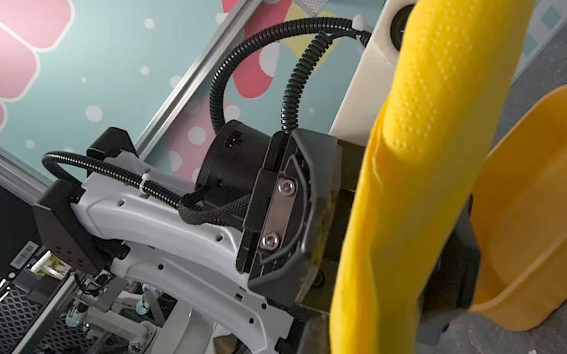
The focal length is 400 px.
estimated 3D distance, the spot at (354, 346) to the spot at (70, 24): 76.5 centimetres
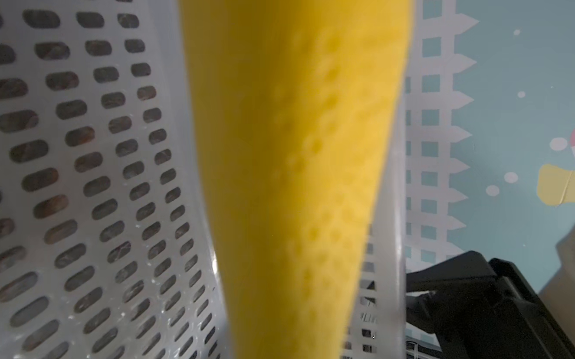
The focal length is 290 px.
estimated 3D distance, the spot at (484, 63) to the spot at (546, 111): 11.7 centimetres
